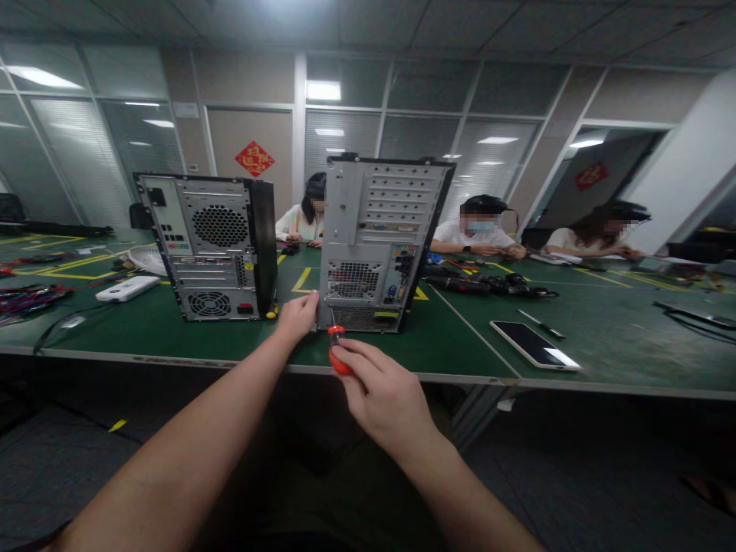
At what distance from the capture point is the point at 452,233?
1596mm

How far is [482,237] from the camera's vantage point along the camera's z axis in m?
1.609

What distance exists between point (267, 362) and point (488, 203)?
4.853 ft

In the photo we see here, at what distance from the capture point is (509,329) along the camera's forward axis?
1.985ft

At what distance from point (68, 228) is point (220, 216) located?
141.5cm

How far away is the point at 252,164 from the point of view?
287.1 centimetres

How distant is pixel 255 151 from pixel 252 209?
3.180m

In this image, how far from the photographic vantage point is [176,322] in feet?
1.486

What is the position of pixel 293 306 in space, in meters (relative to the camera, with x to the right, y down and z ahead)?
(-0.141, 0.076, 0.431)

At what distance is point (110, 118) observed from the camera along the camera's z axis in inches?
97.46

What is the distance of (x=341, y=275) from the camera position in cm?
43.5

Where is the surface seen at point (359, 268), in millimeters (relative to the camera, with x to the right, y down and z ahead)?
(-19, -16, 435)

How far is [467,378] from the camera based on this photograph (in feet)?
1.398

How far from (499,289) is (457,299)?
166 mm

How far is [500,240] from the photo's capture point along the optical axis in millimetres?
1574

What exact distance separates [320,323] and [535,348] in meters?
0.437

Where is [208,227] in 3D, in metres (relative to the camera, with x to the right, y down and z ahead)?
(-0.271, -0.109, 0.378)
